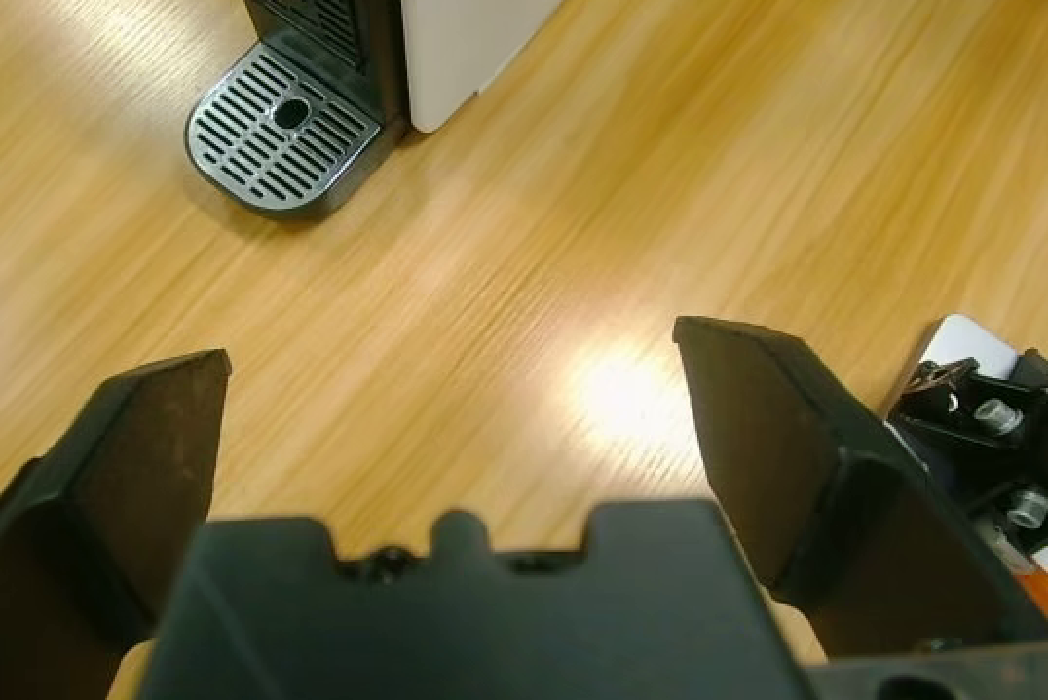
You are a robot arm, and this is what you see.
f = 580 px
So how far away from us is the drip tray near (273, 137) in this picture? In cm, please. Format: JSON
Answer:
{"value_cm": 29.0}
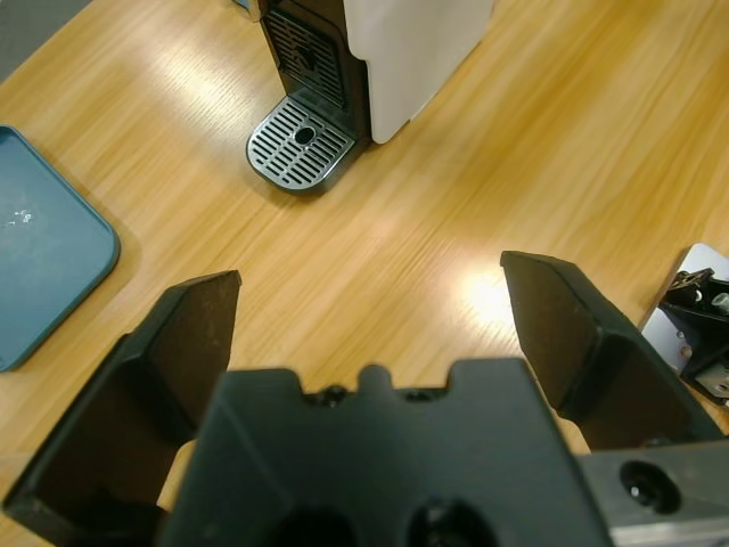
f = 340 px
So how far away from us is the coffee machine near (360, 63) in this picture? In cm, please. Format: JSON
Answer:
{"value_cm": 23.1}
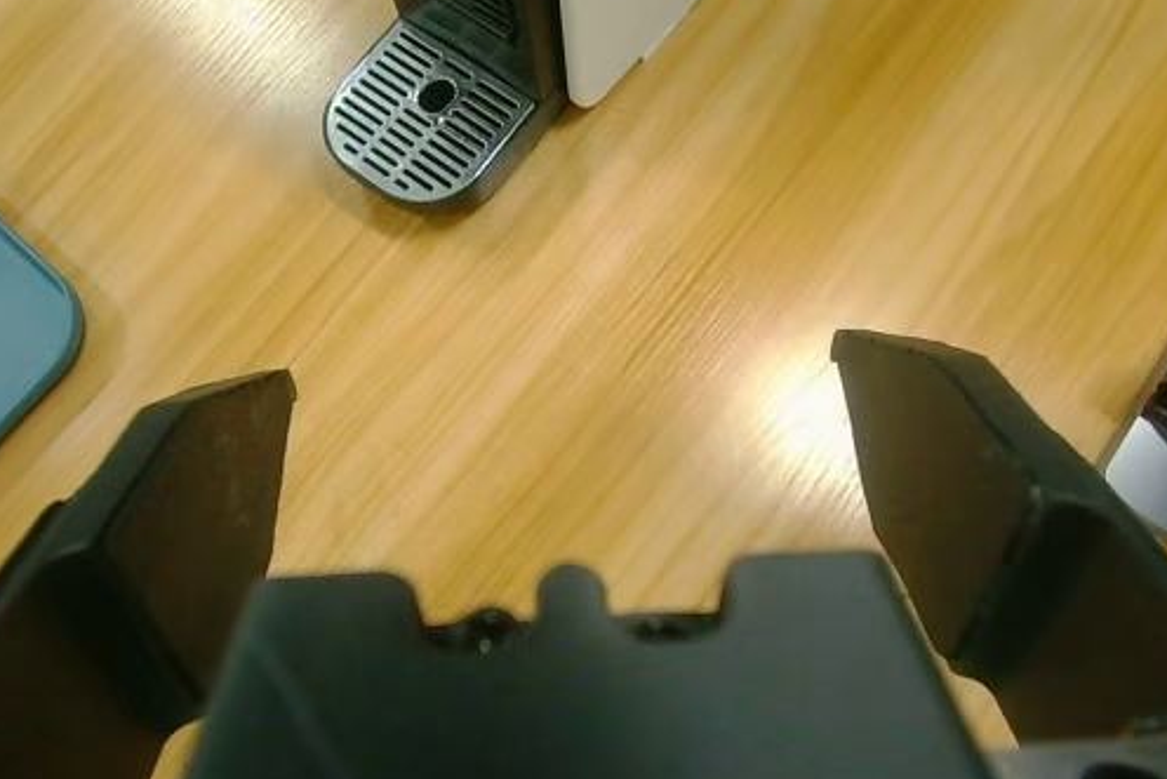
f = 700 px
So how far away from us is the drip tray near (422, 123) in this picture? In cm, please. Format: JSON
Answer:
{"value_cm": 31.8}
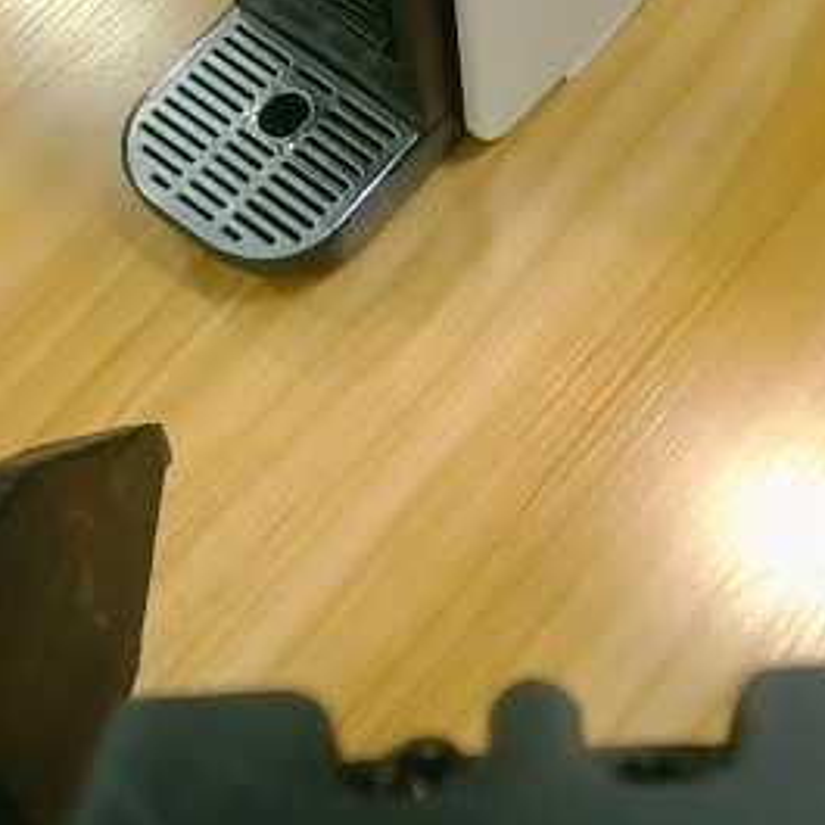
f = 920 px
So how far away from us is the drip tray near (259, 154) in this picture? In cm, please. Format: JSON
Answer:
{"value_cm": 30.5}
